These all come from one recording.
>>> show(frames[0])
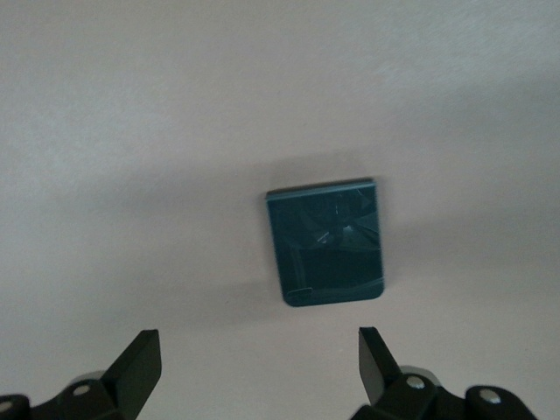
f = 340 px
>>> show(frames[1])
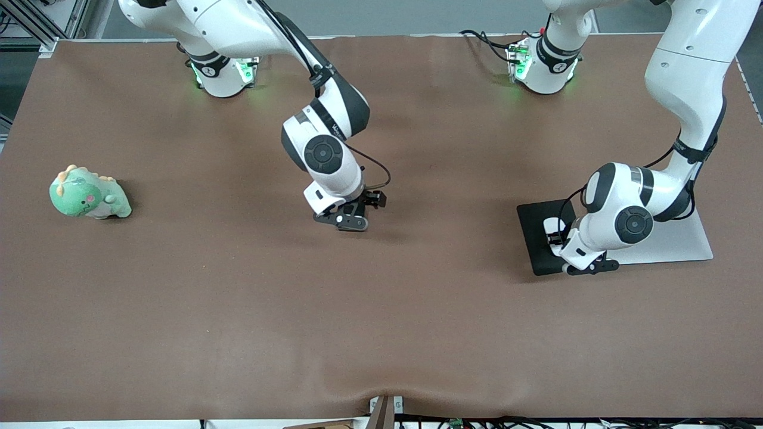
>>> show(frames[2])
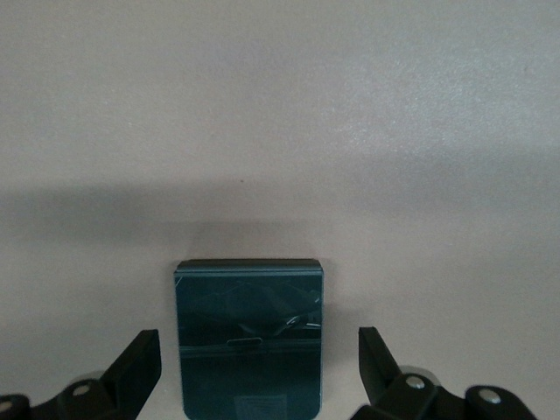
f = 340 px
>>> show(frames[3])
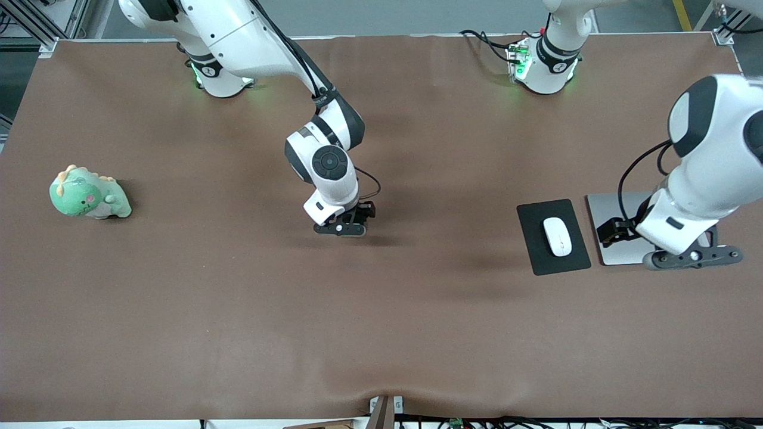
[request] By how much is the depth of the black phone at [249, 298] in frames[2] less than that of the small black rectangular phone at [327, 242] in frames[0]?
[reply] 63 millimeters.
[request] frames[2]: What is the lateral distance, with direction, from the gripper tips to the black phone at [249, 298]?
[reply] Left: 4 millimeters.
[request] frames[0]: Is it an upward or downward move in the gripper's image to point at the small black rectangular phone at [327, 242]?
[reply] Up.
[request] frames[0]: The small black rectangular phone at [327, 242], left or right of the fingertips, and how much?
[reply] Right: 41 millimeters.
